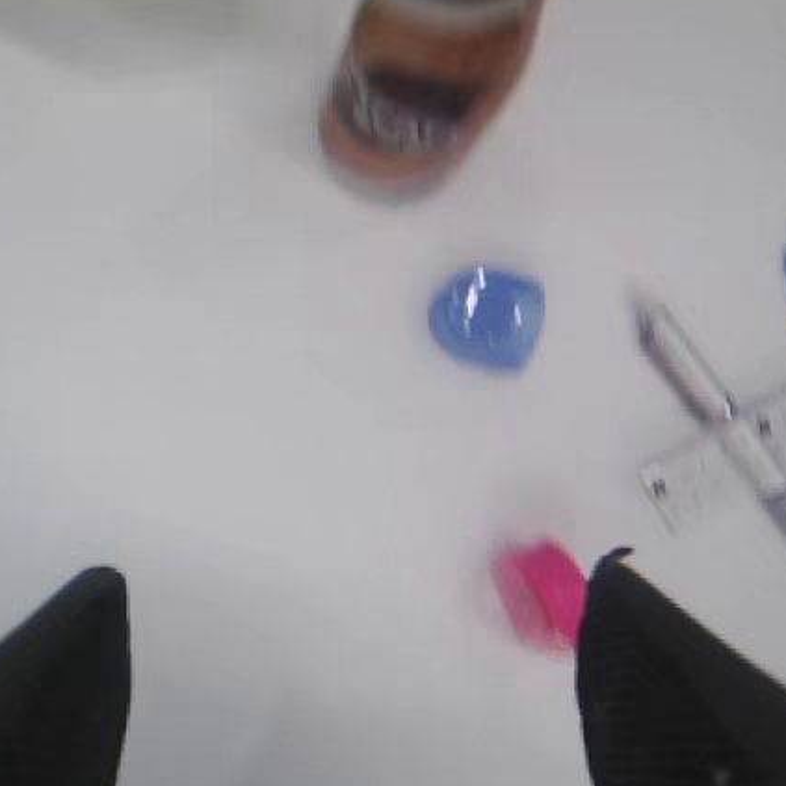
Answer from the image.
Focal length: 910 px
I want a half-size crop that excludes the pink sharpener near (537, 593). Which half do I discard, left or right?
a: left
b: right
b
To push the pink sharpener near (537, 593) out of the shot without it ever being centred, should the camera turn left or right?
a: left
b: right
a
